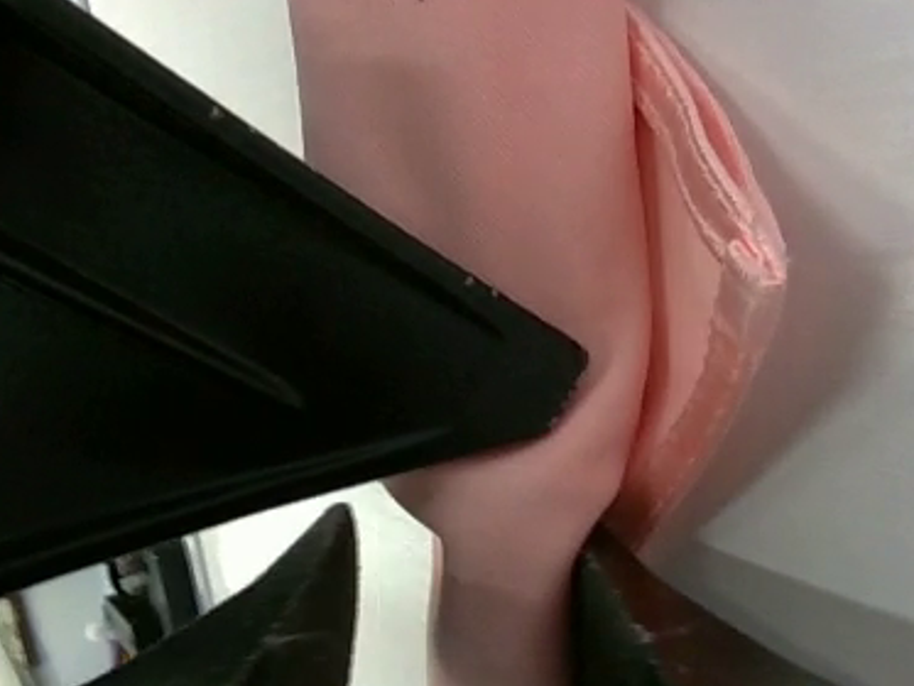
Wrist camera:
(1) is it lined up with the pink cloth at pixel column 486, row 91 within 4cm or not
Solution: no
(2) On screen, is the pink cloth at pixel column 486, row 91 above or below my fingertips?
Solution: The pink cloth at pixel column 486, row 91 appears above the fingertips in the image.
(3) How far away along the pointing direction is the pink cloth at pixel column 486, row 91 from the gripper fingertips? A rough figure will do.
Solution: About 2cm along the axis.
